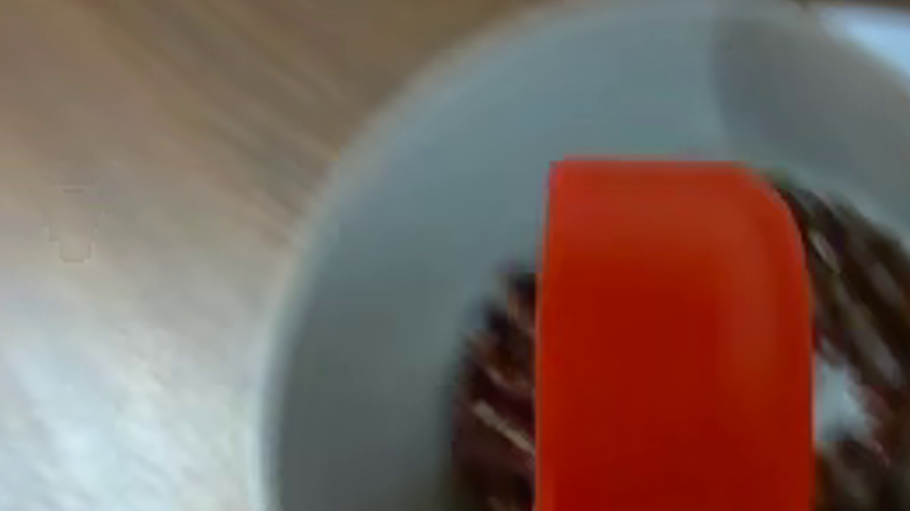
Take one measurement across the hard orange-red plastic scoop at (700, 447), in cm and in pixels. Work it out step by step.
Real size ≈ 2.8 cm
Edges: (538, 440), (814, 452)
Apparent size = √((814 − 538)² + (452 − 440)²) = 276 px
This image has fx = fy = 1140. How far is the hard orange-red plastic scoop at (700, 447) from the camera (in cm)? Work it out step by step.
Depth = focal length × real size / apparent size = 1140 × 2.8 / 276 = 11.6 cm
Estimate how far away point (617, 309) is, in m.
0.112
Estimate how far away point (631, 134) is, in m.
0.196
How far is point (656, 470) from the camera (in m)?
0.110
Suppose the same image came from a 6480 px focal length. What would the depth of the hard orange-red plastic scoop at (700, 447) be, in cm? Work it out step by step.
Depth = focal length × real size / apparent size = 6480 × 2.8 / 276 = 65.7 cm
